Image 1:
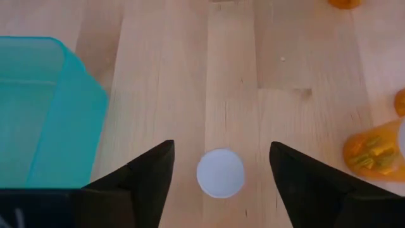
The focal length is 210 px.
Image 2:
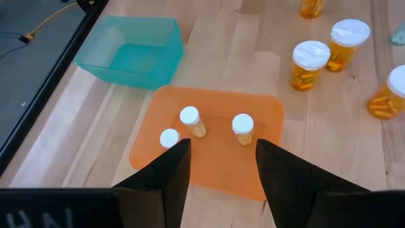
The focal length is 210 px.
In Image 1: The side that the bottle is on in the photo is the right.
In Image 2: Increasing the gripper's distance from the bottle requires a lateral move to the left.
